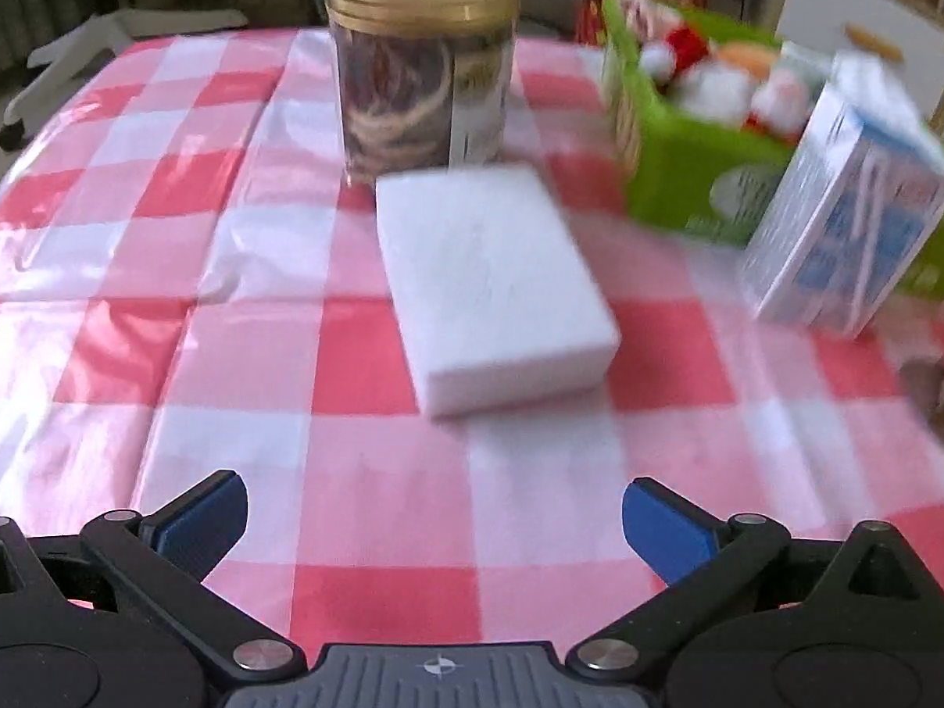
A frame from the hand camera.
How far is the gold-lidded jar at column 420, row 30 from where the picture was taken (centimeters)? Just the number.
19.5

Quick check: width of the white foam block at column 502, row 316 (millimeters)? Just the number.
70

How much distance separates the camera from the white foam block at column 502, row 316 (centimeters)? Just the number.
18.9

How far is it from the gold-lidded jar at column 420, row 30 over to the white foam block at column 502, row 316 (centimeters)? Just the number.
11.2

